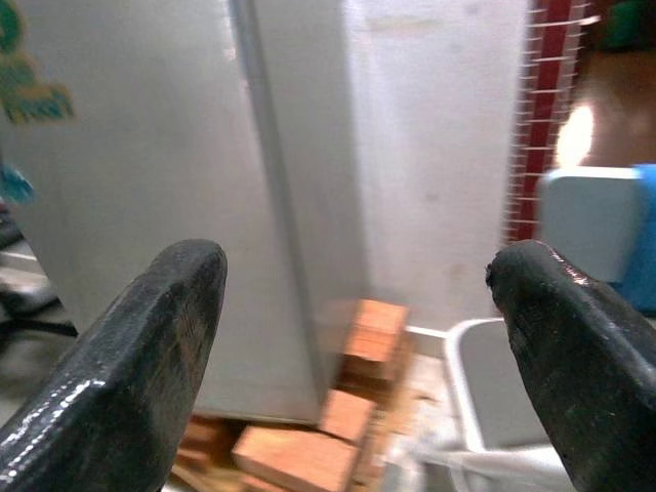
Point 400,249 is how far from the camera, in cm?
Approximately 93.0 cm

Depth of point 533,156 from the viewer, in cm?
Approximately 71.7 cm

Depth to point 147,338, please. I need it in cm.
Approximately 6.3 cm

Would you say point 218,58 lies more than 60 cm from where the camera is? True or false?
False

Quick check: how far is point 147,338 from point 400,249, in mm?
Approximately 888 mm

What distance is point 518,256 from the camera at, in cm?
Approximately 9.0 cm

